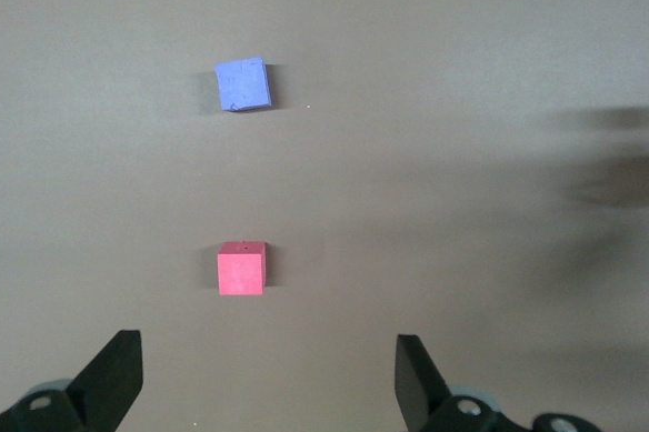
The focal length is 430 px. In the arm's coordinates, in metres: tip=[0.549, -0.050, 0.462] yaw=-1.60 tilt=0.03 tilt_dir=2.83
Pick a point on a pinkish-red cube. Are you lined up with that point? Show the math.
Pinkish-red cube: pixel (240, 258)
Where the gripper would land: (293, 199)
Error right in the picture ≈ -0.073 m
Error up in the picture ≈ -0.074 m
Picture right, in the arm's axes = (cos(yaw), sin(yaw)) = (cos(-1.60), sin(-1.60)) = (-0.029, -1.000)
Picture up, in the arm's axes = (-sin(yaw), cos(yaw)) = (1.000, -0.029)
Move = error right · picture right + error up · picture up = -0.073 · (-0.029, -1.000) + (-0.074) · (1.000, -0.029) = (-0.072, 0.075) m
Target = tip + move = (0.549, -0.050) + (-0.072, 0.075) = (0.477, 0.025) m
Distance to move = √((-0.072)² + 0.075²) = 0.104 m
Lined up (within 0.02 m)? 0.104 ≥ 0.02, so no
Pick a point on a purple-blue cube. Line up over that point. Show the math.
Purple-blue cube: pixel (242, 77)
Where the gripper would land: (293, 199)
Error right in the picture ≈ -0.059 m
Error up in the picture ≈ 0.166 m
Picture right, in the arm's axes = (cos(yaw), sin(yaw)) = (cos(-1.60), sin(-1.60)) = (-0.029, -1.000)
Picture up, in the arm's axes = (-sin(yaw), cos(yaw)) = (1.000, -0.029)
Move = error right · picture right + error up · picture up = -0.059 · (-0.029, -1.000) + 0.166 · (1.000, -0.029) = (0.168, 0.054) m
Target = tip + move = (0.549, -0.050) + (0.168, 0.054) = (0.717, 0.004) m
Distance to move = √(0.168² + 0.054²) = 0.176 m
Lined up already (within 0.02 m)? 0.176 ≥ 0.02, so no
